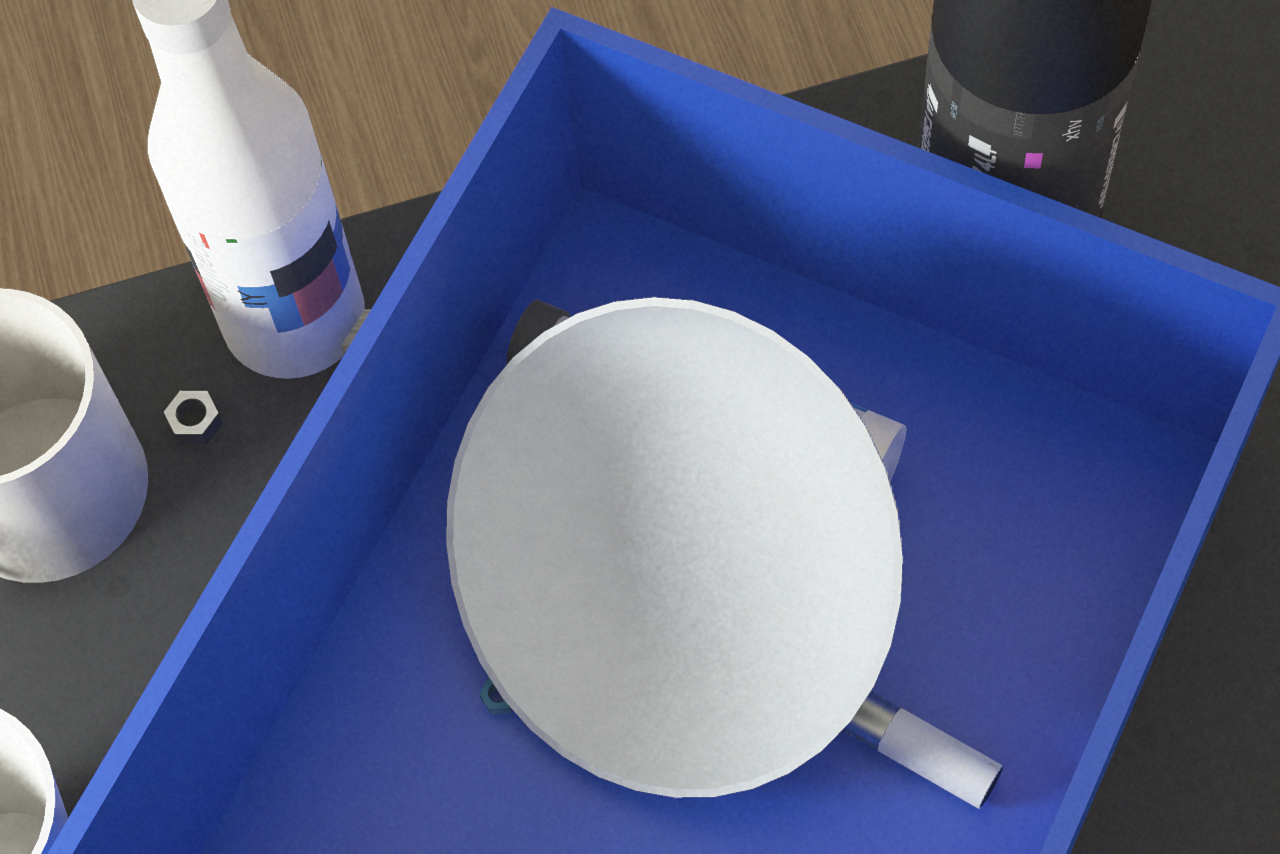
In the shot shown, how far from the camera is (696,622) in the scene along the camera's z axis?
0.969 meters

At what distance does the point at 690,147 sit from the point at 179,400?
0.230 metres

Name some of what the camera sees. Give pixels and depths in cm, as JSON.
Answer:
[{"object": "battery", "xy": [925, 749], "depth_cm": 94.1}, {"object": "bottle", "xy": [248, 193], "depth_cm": 91.5}]

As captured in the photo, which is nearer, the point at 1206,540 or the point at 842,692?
the point at 842,692

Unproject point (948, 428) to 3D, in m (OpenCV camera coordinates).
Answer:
(0.123, 0.001, 1.016)

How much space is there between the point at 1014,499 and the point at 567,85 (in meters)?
0.239

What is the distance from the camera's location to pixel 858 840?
946mm

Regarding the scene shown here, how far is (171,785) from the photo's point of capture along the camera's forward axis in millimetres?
897

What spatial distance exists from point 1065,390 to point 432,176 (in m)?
1.103

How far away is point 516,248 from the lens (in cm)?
102.3

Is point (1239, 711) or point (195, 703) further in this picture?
point (1239, 711)

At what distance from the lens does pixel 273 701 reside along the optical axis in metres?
0.964

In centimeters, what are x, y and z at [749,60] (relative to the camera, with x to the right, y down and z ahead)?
(9.0, -30.0, 208.8)

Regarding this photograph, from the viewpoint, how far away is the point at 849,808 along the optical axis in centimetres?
95.1

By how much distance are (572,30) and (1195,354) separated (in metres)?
0.265

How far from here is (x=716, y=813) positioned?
953mm

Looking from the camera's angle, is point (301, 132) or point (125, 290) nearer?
point (301, 132)

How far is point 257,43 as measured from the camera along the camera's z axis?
6.945 ft
